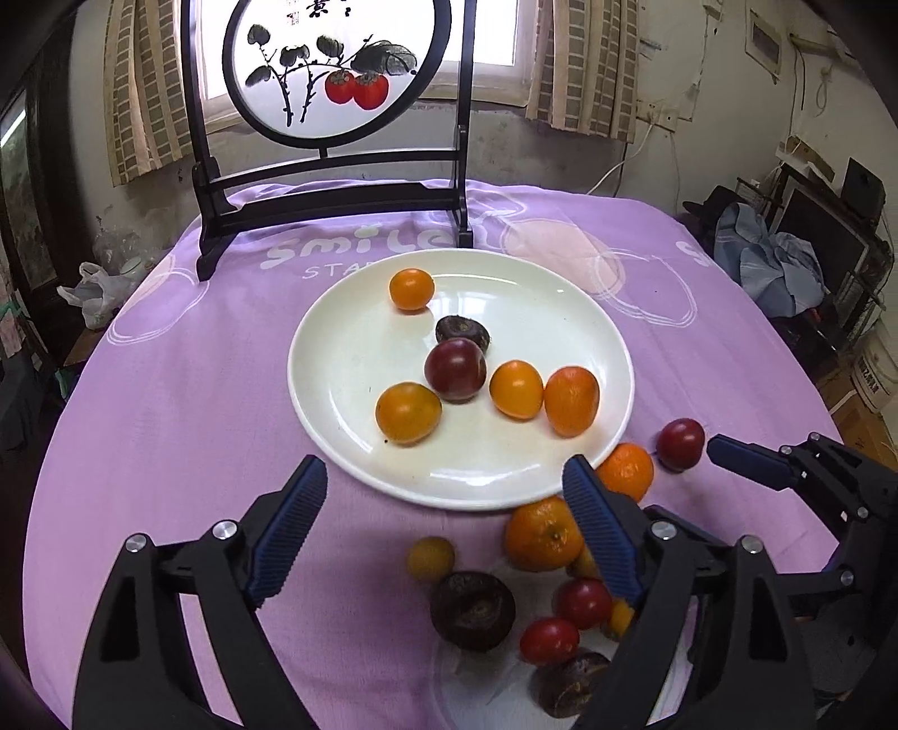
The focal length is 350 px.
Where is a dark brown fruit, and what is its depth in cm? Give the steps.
Position in the image: (453, 325)
Edge pixels: (436, 325), (490, 339)
Span in pixels = sqrt((490 - 436)**2 + (339 - 325)**2) = 56 px
Physical span ~ 4.3 cm
Distance = focal length * physical span / span in pixels = 350 * 4.3 / 56 = 26.9 cm
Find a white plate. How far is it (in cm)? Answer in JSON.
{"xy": [353, 346], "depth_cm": 27.4}
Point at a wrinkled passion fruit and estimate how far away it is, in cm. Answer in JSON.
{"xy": [472, 607], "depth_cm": 14.1}
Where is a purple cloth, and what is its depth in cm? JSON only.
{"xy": [179, 424], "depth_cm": 21.5}
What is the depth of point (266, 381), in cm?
25.1
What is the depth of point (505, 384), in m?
0.222
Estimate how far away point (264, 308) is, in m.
0.305
